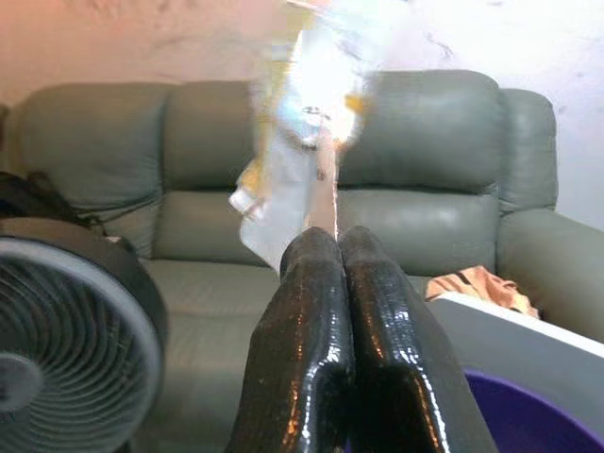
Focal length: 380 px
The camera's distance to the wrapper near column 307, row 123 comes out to 6.2 inches.
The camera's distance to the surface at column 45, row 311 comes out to 13.4 inches.
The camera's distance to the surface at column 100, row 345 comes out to 14.2 inches.
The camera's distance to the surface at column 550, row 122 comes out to 42.7 inches.
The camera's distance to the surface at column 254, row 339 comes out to 2.5 inches.
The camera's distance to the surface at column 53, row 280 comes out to 13.0 inches.
